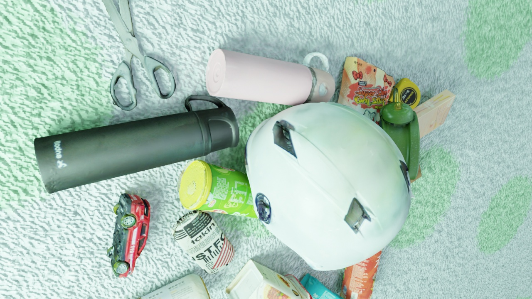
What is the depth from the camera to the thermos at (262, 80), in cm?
56.9
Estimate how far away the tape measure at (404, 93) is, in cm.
74.6
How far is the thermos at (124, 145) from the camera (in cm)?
50.2
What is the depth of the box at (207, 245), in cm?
60.6
